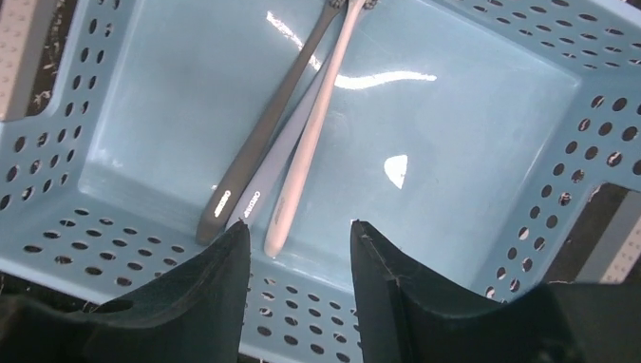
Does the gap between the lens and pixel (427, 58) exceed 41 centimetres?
Nope
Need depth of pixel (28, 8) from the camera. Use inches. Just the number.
6.0
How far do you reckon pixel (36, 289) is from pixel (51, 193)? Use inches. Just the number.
3.6
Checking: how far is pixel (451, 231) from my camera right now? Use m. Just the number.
0.279
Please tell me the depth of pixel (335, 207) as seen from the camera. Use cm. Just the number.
26.8
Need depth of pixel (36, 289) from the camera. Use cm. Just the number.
26.9
